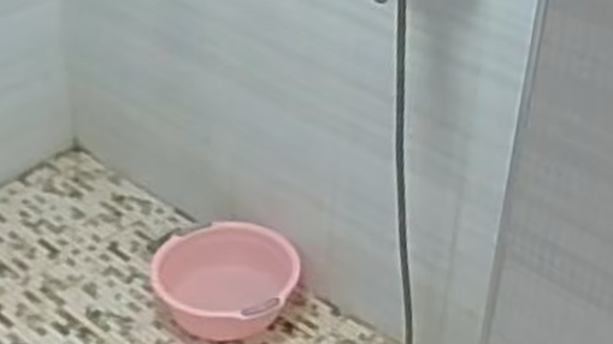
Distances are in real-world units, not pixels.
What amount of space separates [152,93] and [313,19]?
607 millimetres

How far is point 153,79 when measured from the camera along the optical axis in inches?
86.45

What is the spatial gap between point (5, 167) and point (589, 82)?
183.8cm

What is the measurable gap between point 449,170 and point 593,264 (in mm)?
872

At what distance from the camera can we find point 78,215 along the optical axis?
2198 millimetres

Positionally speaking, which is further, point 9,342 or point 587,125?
point 9,342

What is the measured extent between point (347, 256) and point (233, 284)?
240mm

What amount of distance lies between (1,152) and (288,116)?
2.473 feet

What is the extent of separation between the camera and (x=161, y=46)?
213.9cm

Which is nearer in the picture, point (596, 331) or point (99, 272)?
point (596, 331)

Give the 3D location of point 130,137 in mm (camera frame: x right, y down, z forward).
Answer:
(-424, -84, 2317)

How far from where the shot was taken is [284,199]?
2056mm

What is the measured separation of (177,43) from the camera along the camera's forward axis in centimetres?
210.1

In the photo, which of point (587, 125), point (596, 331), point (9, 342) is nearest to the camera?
point (587, 125)

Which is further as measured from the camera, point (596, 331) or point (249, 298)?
point (249, 298)

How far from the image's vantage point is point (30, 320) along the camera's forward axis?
6.344ft

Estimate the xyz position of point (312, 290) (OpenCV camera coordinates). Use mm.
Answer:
(15, 256, 2027)

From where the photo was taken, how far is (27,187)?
227.2cm

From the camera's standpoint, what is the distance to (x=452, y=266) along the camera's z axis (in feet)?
5.619

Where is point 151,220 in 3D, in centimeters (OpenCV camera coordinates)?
(-35.6, 11.2, 220.2)

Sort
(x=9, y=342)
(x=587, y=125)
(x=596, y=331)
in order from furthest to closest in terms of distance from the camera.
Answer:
1. (x=9, y=342)
2. (x=596, y=331)
3. (x=587, y=125)

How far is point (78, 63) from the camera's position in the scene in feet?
7.501

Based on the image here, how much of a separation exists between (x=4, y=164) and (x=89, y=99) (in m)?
0.249
